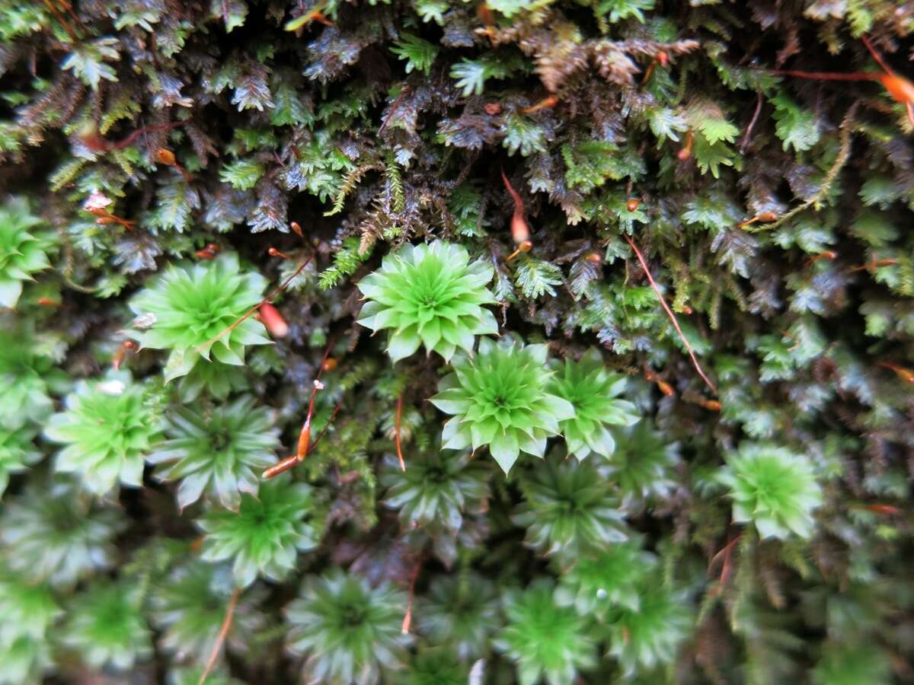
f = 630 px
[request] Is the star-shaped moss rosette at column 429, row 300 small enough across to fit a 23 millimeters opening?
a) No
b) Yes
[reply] b
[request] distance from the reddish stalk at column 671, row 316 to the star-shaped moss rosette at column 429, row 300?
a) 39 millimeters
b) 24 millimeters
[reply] b
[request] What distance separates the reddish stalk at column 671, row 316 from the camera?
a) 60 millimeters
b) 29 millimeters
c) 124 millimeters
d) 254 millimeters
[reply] a
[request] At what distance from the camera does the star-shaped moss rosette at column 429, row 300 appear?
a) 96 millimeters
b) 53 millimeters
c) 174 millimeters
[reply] b
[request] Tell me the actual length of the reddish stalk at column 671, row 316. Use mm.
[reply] 17 millimeters
